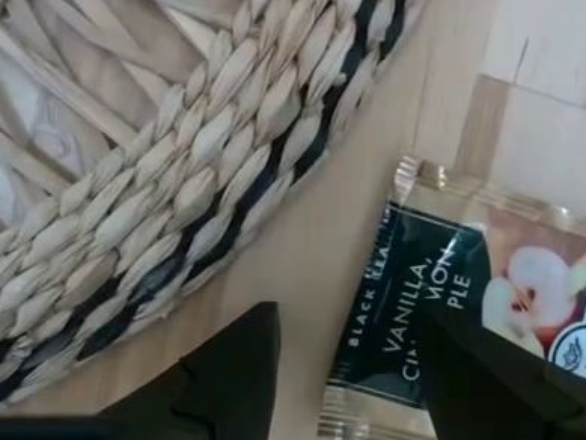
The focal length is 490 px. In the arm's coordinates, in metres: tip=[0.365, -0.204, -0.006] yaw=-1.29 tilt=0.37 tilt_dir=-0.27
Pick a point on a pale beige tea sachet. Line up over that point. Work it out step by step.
Pale beige tea sachet: at (573, 303)
Going straight down, the gripper lands at: (347, 324)
Error right in the image ≈ 0.055 m
Error up in the image ≈ 0.003 m
Image right, in the arm's axes = (cos(yaw), sin(yaw)) = (cos(-1.29), sin(-1.29)) = (0.277, -0.961)
Image up, in the arm's axes = (-sin(yaw), cos(yaw)) = (0.961, 0.277)
Move = error right · image right + error up · image up = 0.055 · (0.277, -0.961) + 0.003 · (0.961, 0.277) = (0.018, -0.052) m
Target = tip + move = (0.365, -0.204) + (0.018, -0.052) = (0.383, -0.256) m
Distance to move = √(0.018² + (-0.052)²) = 0.055 m
Lined up to begin with (within 0.02 m)? 0.055 ≥ 0.02, so no
